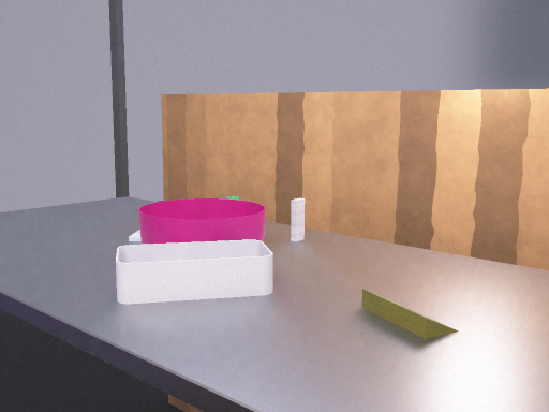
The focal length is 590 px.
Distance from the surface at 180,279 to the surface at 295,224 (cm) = 43
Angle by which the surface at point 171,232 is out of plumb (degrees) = 2
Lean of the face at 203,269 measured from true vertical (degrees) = 0
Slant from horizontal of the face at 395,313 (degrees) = 90
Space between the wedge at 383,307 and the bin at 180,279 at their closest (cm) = 14
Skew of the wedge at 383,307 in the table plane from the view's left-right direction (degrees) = 62
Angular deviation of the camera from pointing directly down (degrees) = 81
